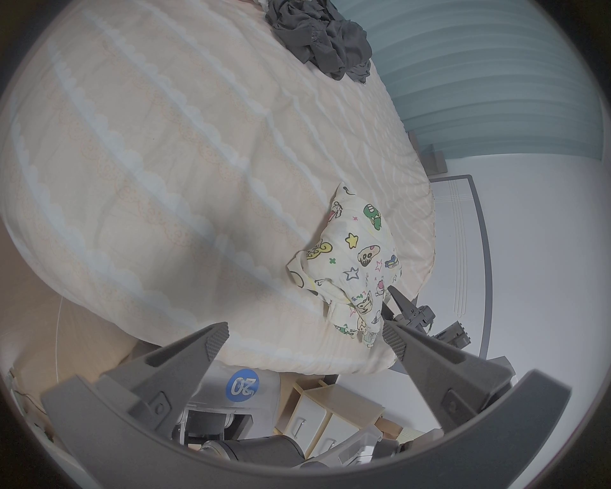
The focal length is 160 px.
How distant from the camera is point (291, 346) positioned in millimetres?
211

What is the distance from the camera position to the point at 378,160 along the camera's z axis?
0.433 m

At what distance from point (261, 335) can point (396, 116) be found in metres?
1.254

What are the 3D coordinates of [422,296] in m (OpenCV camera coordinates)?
(0.687, 0.302, 0.807)

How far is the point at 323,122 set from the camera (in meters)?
0.262

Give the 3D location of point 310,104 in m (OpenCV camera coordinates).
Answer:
(0.010, -0.245, 0.236)

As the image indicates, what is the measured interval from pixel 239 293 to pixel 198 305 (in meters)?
0.043

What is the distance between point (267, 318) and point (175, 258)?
121 mm

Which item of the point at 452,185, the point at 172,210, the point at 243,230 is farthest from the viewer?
the point at 452,185

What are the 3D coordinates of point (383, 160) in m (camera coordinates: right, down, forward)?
(0.256, -0.270, 0.464)

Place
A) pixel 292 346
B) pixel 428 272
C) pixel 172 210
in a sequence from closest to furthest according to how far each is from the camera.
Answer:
pixel 172 210 → pixel 292 346 → pixel 428 272

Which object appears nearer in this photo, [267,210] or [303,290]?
[267,210]

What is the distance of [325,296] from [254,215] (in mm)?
147

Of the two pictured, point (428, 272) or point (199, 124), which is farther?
point (428, 272)

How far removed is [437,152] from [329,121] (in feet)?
5.549

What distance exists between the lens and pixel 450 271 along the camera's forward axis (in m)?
0.769

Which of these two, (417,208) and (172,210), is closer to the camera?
(172,210)

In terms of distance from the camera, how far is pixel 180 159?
0.384 feet

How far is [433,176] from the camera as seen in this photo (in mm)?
1174

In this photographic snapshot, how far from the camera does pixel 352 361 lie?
0.345 meters

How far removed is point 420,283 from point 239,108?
0.828 m

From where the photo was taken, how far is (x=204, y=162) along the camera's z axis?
133mm

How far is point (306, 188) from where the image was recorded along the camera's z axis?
0.230m
